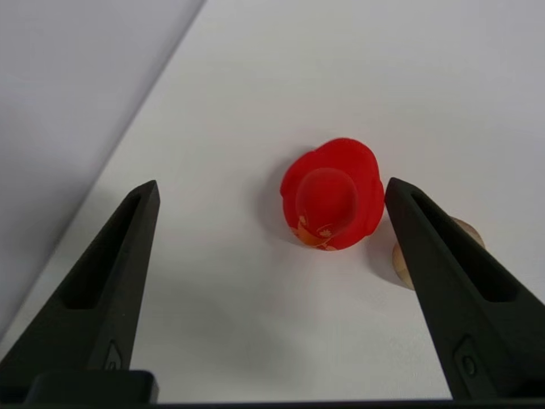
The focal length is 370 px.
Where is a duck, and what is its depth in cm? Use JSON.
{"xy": [332, 194], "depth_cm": 15.3}
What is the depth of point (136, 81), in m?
0.23
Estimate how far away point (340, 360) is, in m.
0.17
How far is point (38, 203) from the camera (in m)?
0.20
